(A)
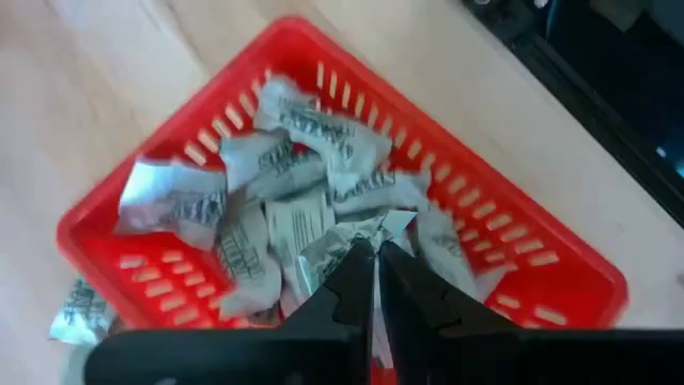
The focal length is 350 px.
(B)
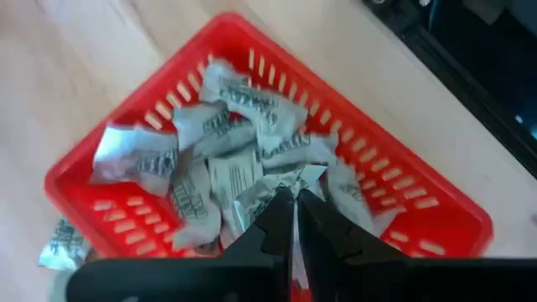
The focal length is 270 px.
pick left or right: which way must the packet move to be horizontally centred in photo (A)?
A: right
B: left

A

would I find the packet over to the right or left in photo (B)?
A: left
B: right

A

